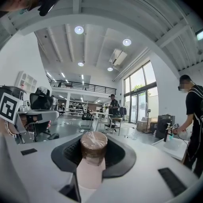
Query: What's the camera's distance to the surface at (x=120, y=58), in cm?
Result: around 446.8 centimetres
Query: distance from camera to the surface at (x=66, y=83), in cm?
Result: around 613.1 centimetres
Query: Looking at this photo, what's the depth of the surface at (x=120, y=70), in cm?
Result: around 622.3 centimetres
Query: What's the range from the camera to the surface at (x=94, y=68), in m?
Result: around 6.942 metres
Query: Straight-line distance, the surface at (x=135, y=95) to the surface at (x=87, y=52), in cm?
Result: around 618.8 centimetres
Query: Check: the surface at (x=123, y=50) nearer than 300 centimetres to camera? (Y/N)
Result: N
